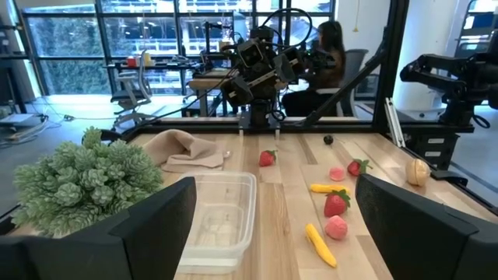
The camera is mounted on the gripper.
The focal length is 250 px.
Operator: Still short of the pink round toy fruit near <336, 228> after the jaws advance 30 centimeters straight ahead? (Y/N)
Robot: N
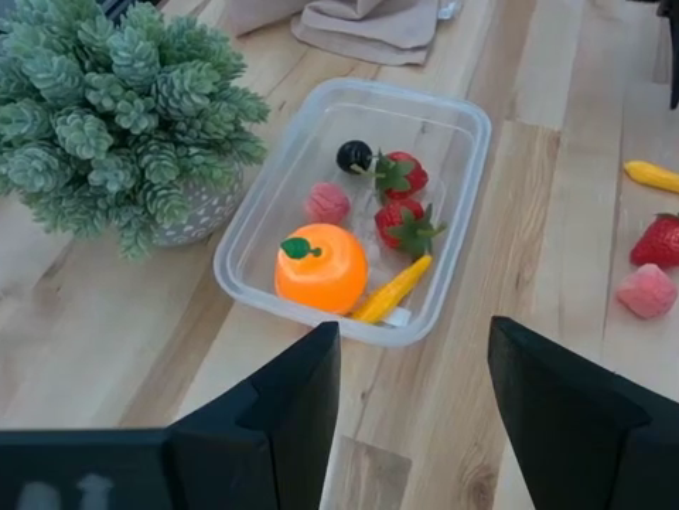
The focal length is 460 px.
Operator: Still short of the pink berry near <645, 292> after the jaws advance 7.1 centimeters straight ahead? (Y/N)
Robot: Y
